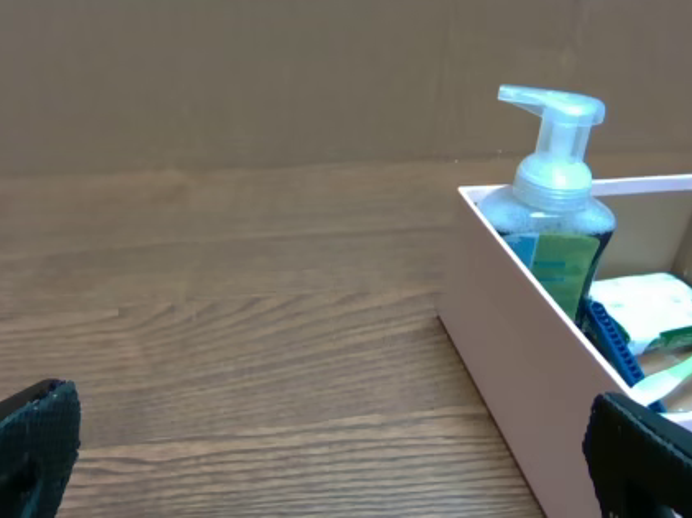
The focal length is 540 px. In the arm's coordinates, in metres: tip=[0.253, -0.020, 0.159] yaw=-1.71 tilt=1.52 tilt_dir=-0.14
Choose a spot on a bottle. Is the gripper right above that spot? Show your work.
Bottle: pixel (553, 222)
Where the gripper would land: below the image
Offset right in the image ≈ 0.131 m
Offset up in the image ≈ 0.200 m
Image right, in the arm's axes = (cos(yaw), sin(yaw)) = (cos(-1.71), sin(-1.71)) = (-0.139, -0.990)
Image up, in the arm's axes = (-sin(yaw), cos(yaw)) = (0.990, -0.139)
Move = offset right × image right + offset up × image up = 0.131 × (-0.139, -0.990) + 0.200 × (0.990, -0.139) = (0.180, -0.157) m
New position = tip + move = (0.253, -0.020) + (0.180, -0.157) = (0.433, -0.177) m
Distance to move = √(0.180² + (-0.157)²) = 0.239 m
Lined up (within 0.02 m)? 0.239 ≥ 0.02, so no
